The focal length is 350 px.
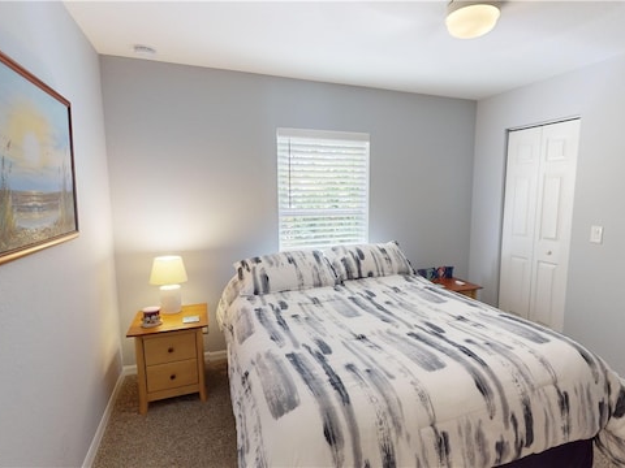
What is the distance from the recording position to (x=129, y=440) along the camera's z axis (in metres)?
2.06

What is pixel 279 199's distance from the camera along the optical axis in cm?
307

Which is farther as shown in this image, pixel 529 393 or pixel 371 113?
pixel 371 113

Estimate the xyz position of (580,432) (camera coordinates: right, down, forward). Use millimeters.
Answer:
(1130, 838, 1426)

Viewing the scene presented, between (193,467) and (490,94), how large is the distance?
376cm

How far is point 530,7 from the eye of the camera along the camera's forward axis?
5.74 feet

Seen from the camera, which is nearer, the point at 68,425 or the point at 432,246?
the point at 68,425

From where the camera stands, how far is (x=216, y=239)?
2.93 m

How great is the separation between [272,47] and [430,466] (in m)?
2.43

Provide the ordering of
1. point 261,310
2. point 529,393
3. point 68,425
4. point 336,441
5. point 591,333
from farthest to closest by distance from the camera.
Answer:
point 591,333 > point 261,310 > point 68,425 > point 529,393 > point 336,441

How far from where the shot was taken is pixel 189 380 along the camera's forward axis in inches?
93.9

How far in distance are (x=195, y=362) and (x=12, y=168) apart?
63.0 inches

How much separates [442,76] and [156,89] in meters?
2.22

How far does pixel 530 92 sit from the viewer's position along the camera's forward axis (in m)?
3.00

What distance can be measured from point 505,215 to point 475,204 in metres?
0.36

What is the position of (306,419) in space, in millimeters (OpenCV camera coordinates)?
(-16, 618, 1185)

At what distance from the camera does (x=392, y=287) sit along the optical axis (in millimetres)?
2603

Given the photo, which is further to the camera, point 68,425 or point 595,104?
point 595,104

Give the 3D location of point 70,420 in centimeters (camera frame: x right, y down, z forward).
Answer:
(-109, 85, 168)

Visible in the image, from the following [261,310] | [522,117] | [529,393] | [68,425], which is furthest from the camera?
[522,117]

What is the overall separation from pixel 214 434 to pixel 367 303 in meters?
1.17

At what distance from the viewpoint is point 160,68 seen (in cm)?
268

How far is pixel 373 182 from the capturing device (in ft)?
10.9
